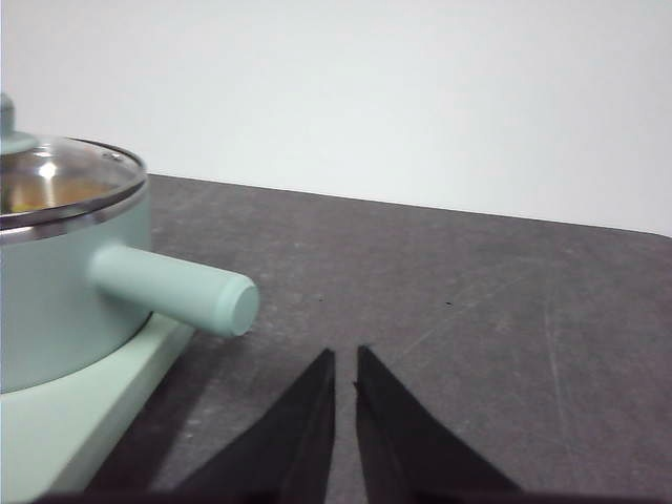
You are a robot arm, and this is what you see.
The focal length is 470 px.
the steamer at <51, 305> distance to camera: 23 cm
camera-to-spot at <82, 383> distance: 25 cm
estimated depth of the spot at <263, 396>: 33 cm
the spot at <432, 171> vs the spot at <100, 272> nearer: The spot at <100, 272>
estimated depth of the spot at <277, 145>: 73 cm
